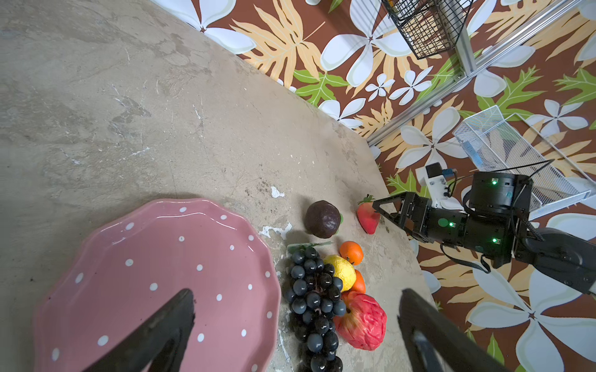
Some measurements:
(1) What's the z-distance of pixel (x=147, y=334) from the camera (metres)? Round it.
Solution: About 0.07 metres from the camera.
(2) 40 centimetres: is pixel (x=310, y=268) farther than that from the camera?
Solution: no
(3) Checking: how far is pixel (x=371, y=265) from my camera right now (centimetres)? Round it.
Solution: About 47 centimetres from the camera.
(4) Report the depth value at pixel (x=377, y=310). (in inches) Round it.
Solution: Pixel (x=377, y=310) sits about 12 inches away.
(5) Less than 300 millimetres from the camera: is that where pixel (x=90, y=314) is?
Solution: yes
